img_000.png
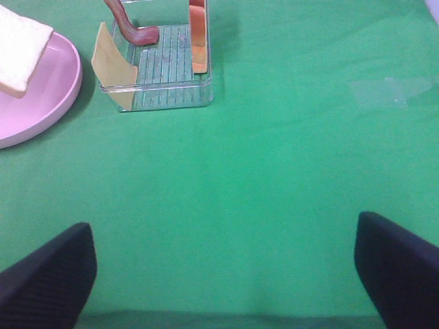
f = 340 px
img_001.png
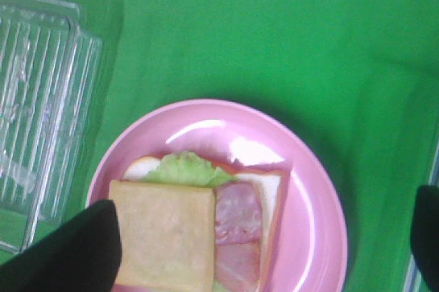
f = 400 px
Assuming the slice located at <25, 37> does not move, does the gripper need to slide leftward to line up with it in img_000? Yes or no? Yes.
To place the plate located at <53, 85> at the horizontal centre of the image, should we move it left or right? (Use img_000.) Right.
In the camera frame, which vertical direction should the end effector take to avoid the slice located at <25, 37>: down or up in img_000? Down.
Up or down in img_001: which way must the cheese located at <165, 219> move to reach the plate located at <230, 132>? Up.
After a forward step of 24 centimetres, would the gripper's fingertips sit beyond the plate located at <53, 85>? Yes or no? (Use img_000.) No.
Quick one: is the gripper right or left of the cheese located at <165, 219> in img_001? Right.
